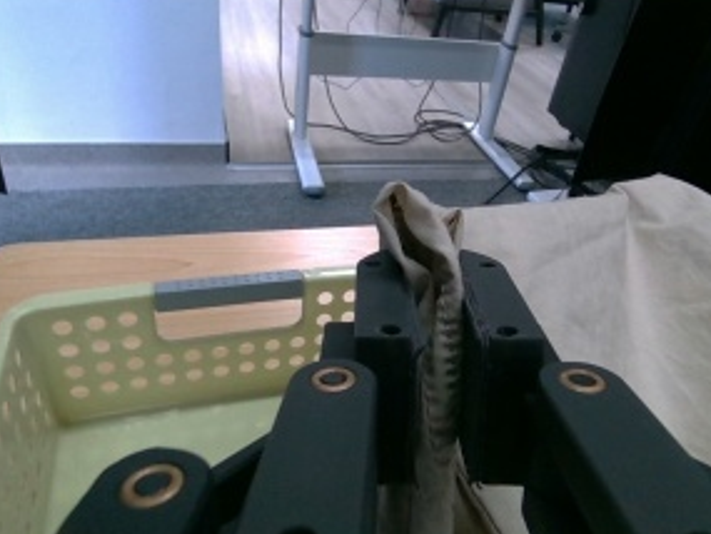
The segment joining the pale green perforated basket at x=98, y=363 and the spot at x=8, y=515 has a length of 8 cm.
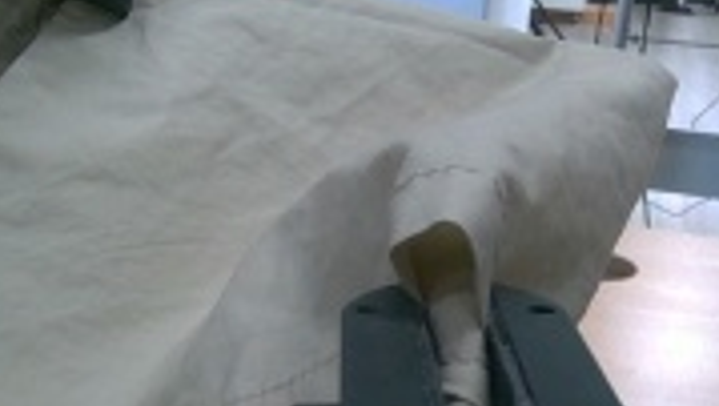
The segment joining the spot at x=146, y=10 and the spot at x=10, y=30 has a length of 4 cm.
